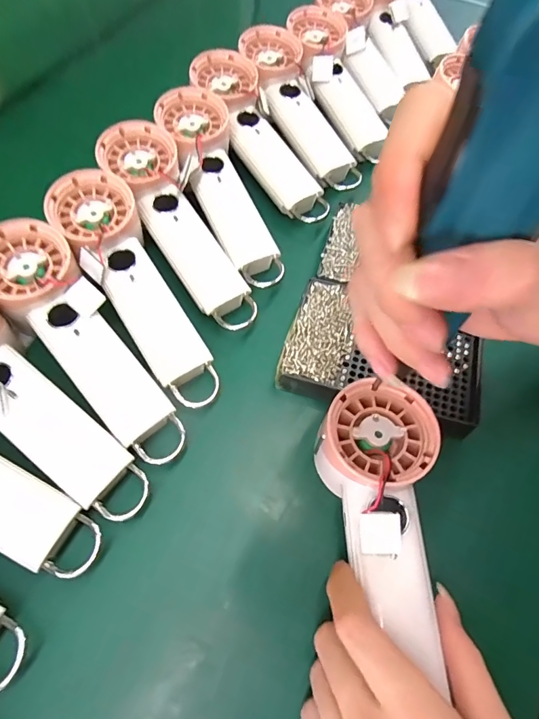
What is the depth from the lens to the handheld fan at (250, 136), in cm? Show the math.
Opposite edges: (206, 50), (316, 222)
True size parallel to the image plane ≈ 18.4 cm
Size in the image = √((316 - 206)² + (222 - 50)²) = 204 px
Focal length ≈ 430 px
Distance = focal length · true size / size in the image = 430 · 18.4 / 204 = 38.8 cm
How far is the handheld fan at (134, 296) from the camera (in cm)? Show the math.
Opposite edges: (65, 174), (217, 394)
True size parallel to the image plane ≈ 19.3 cm
Size in the image = √((217 - 65)² + (394 - 174)²) = 267 px
Distance = focal length · true size / size in the image = 430 · 19.3 / 267 = 31.1 cm
